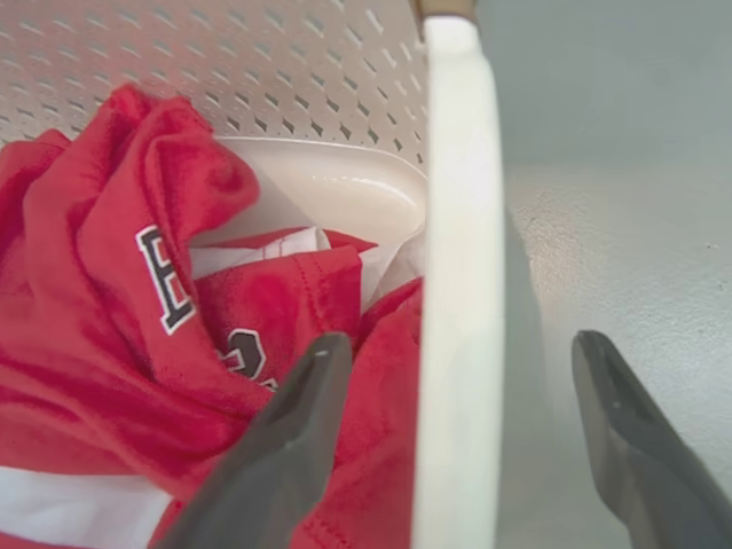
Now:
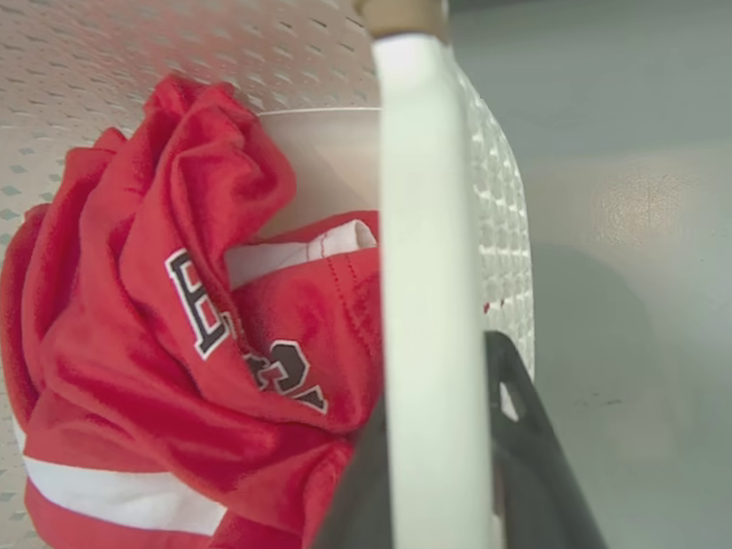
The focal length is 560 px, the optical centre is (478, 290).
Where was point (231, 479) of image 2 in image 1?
moved
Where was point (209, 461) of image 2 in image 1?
moved
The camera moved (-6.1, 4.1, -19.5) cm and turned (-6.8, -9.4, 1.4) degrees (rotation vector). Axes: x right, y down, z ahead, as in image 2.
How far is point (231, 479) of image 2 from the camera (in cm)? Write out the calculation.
In image 1: it moved, so can't triangulate
Depth by eye ~ 15.2 cm
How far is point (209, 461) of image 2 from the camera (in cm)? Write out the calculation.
In image 1: it moved, so can't triangulate
Depth by eye ~ 15.2 cm
